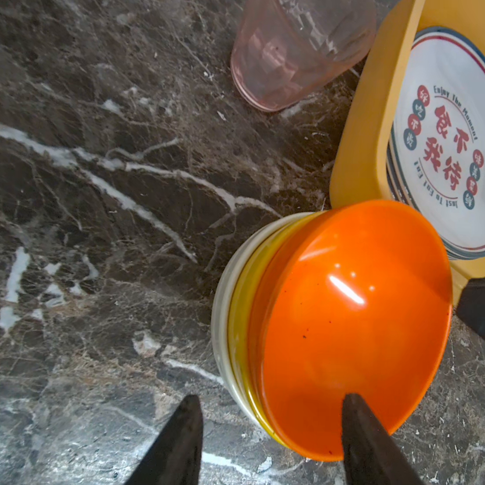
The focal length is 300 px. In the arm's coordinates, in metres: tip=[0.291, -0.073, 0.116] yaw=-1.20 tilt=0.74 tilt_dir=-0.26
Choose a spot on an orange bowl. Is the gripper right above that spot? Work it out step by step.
Orange bowl: at (346, 327)
Going straight down, the gripper lands at: (210, 367)
Error right in the image ≈ 0.080 m
Error up in the image ≈ 0.014 m
Image right, in the arm's axes = (cos(yaw), sin(yaw)) = (cos(-1.20), sin(-1.20)) = (0.362, -0.932)
Image up, in the arm's axes = (-sin(yaw), cos(yaw)) = (0.932, 0.362)
Move = error right * image right + error up * image up = 0.080 * (0.362, -0.932) + 0.014 * (0.932, 0.362) = (0.042, -0.069) m
Target = tip + move = (0.291, -0.073) + (0.042, -0.069) = (0.333, -0.142) m
Distance to move = sqrt(0.042^2 + (-0.069)^2) = 0.081 m
Lined up (within 0.02 m)? 0.081 >= 0.02, so no
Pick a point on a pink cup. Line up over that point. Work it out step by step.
Pink cup: at (300, 45)
Going straight down, the gripper lands at: (210, 367)
Error right in the image ≈ 0.035 m
Error up in the image ≈ 0.154 m
Image right, in the arm's axes = (cos(yaw), sin(yaw)) = (cos(-1.20), sin(-1.20)) = (0.362, -0.932)
Image up, in the arm's axes = (-sin(yaw), cos(yaw)) = (0.932, 0.362)
Move = error right * image right + error up * image up = 0.035 * (0.362, -0.932) + 0.154 * (0.932, 0.362) = (0.156, 0.023) m
Target = tip + move = (0.291, -0.073) + (0.156, 0.023) = (0.447, -0.050) m
Distance to move = sqrt(0.156^2 + 0.023^2) = 0.158 m
Lined up already (within 0.02 m)? 0.158 >= 0.02, so no
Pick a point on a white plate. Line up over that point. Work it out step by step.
White plate: at (456, 141)
Going straight down, the gripper lands at: (210, 367)
Error right in the image ≈ 0.253 m
Error up in the image ≈ 0.169 m
Image right, in the arm's axes = (cos(yaw), sin(yaw)) = (cos(-1.20), sin(-1.20)) = (0.362, -0.932)
Image up, in the arm's axes = (-sin(yaw), cos(yaw)) = (0.932, 0.362)
Move = error right * image right + error up * image up = 0.253 * (0.362, -0.932) + 0.169 * (0.932, 0.362) = (0.249, -0.175) m
Target = tip + move = (0.291, -0.073) + (0.249, -0.175) = (0.540, -0.248) m
Distance to move = sqrt(0.249^2 + (-0.175)^2) = 0.304 m
Lined up already (within 0.02 m)? 0.304 >= 0.02, so no
